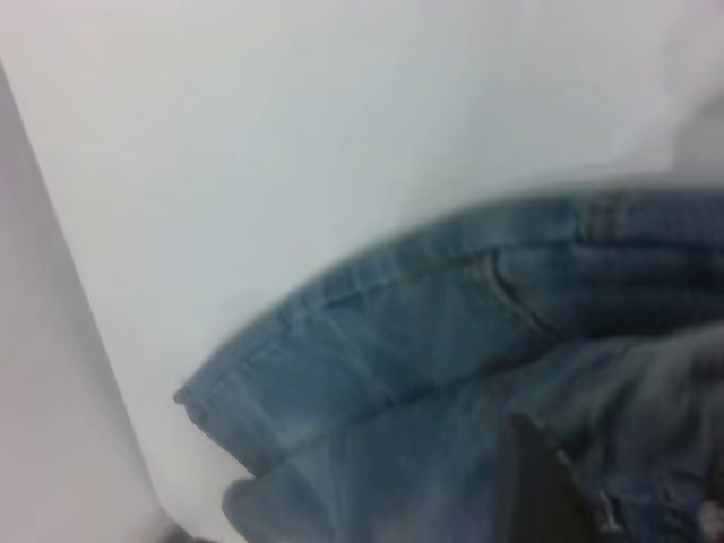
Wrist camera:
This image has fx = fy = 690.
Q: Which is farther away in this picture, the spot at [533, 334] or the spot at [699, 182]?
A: The spot at [533, 334]
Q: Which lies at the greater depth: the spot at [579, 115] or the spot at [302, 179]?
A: The spot at [302, 179]
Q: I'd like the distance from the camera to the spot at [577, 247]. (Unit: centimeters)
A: 16.8 centimetres
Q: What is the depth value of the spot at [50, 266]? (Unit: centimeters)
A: 46.6 centimetres
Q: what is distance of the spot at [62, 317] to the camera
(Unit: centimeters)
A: 50.0 centimetres
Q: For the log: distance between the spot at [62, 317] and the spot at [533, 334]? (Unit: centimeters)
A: 40.2 centimetres
